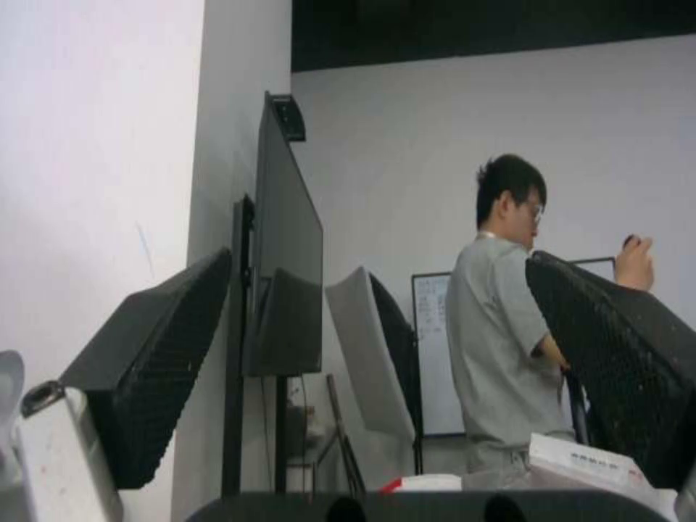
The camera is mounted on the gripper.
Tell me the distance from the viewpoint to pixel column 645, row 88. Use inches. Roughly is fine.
around 124 inches

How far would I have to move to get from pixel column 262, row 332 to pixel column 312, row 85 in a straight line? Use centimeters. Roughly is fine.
around 289 centimeters

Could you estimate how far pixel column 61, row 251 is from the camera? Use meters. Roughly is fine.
around 0.97 meters

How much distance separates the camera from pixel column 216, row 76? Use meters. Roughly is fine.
around 1.14 meters

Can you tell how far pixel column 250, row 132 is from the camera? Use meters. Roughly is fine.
around 1.41 meters

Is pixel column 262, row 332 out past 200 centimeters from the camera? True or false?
false

